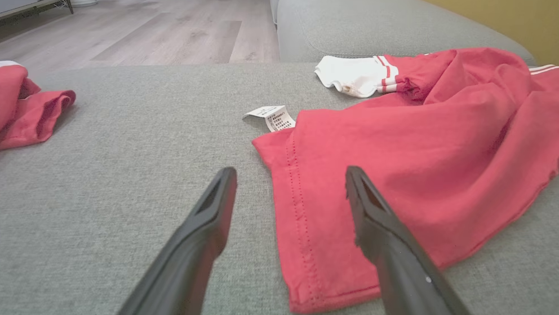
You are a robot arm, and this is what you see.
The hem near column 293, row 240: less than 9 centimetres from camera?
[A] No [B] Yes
[A]
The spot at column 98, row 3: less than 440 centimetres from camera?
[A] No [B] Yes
[B]
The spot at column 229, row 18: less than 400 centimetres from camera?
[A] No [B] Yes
[B]
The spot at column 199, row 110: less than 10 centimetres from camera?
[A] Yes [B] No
[B]
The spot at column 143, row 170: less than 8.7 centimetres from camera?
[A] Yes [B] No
[B]
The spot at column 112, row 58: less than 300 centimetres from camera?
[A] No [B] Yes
[B]
